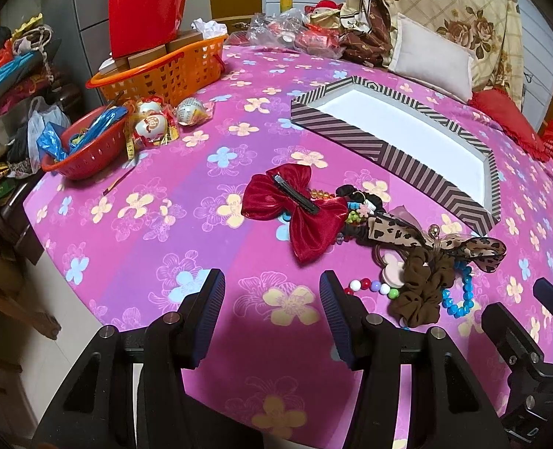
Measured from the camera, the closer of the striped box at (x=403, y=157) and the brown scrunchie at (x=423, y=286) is the brown scrunchie.
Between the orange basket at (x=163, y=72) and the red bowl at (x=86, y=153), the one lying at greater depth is the orange basket.
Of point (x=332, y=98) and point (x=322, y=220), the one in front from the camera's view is point (x=322, y=220).
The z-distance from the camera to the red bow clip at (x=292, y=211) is 194 mm.
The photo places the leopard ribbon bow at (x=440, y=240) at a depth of 173 mm.
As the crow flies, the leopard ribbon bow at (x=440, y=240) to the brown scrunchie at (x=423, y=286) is 55 mm.
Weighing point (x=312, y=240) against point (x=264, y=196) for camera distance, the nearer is point (x=312, y=240).
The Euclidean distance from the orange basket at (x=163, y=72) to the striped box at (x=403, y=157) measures 395 mm.
